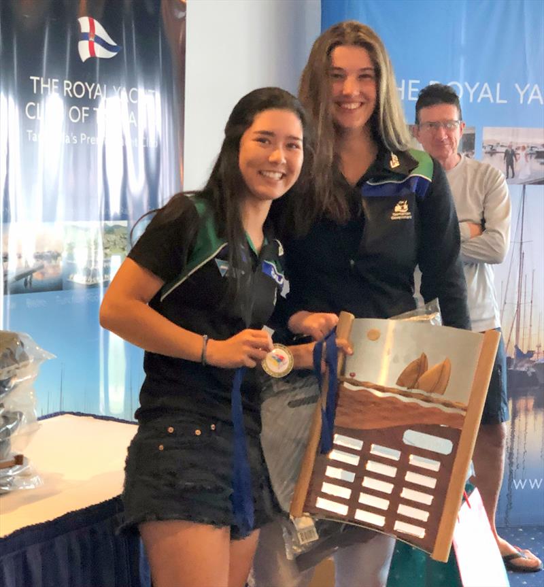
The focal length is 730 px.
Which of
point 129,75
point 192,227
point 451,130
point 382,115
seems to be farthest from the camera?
point 129,75

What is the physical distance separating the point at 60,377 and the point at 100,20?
1.56 meters

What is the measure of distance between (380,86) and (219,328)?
2.13 feet

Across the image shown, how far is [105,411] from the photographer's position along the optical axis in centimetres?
336

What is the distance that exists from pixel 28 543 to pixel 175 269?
0.60 m

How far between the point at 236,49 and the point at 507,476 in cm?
247

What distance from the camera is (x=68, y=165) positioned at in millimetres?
3166

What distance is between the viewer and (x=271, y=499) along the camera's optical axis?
4.75 ft

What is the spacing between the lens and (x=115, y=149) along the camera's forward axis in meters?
3.30

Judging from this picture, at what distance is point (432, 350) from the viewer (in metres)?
1.36

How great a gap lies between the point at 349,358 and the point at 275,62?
104 inches

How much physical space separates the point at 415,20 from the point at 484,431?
6.18 ft

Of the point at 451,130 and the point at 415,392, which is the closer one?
the point at 415,392

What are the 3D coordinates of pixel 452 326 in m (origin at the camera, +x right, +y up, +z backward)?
(0.41, -0.07, -1.67)

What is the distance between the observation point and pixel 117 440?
200cm

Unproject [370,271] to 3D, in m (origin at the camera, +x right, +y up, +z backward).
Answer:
(0.21, 0.05, -1.55)

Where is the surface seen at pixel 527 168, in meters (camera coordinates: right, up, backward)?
(1.20, 0.59, -3.42)

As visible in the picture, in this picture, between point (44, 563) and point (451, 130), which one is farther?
point (451, 130)

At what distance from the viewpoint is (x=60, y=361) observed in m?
3.21

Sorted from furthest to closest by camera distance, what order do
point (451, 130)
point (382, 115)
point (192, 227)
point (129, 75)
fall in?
1. point (129, 75)
2. point (451, 130)
3. point (382, 115)
4. point (192, 227)

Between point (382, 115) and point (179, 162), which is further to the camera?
point (179, 162)

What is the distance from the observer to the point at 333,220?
1.56 m

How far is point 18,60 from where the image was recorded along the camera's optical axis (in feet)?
9.71
